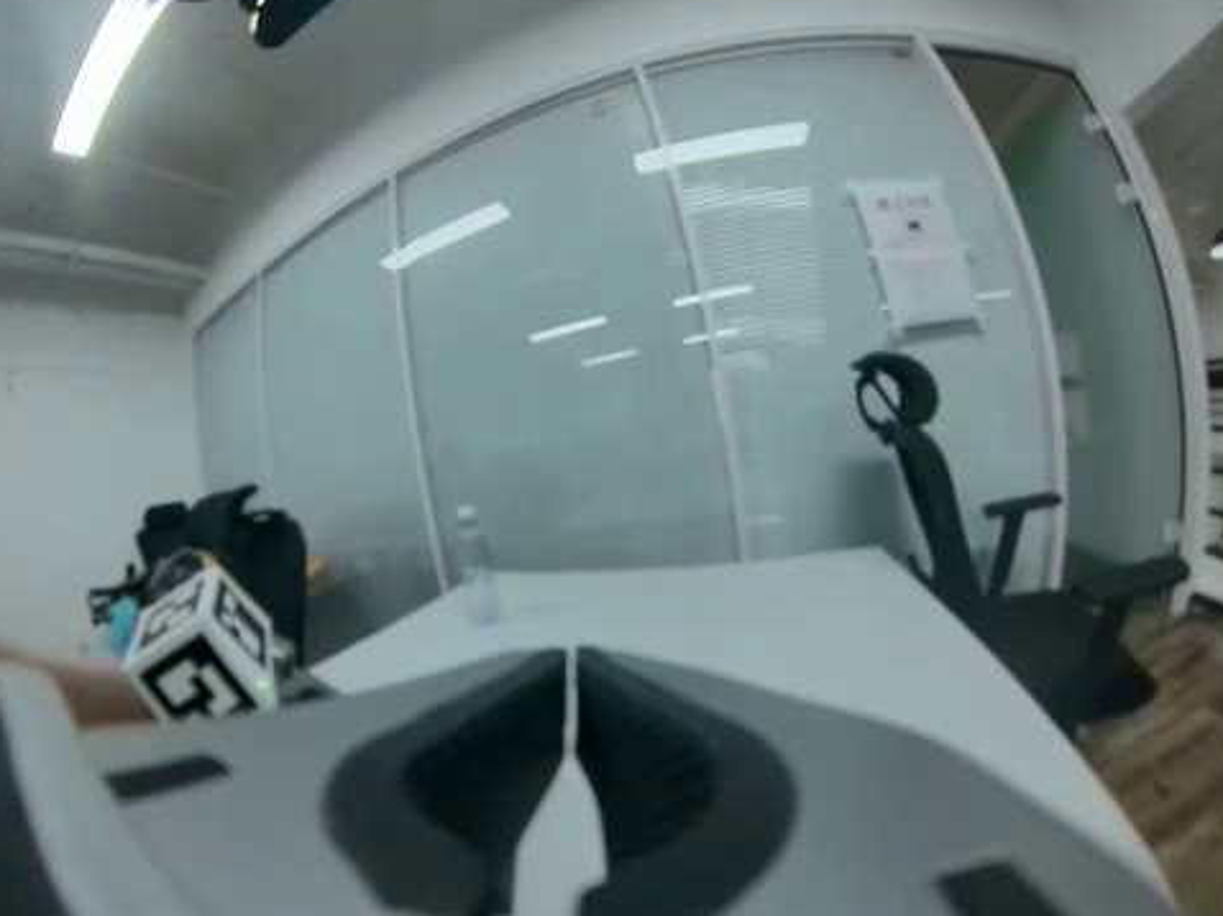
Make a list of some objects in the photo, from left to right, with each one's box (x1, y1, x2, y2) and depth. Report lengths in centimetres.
- black office chair: [182, 486, 307, 663]; 70.8 cm
- clear plastic bottle: [455, 504, 501, 627]; 70.6 cm

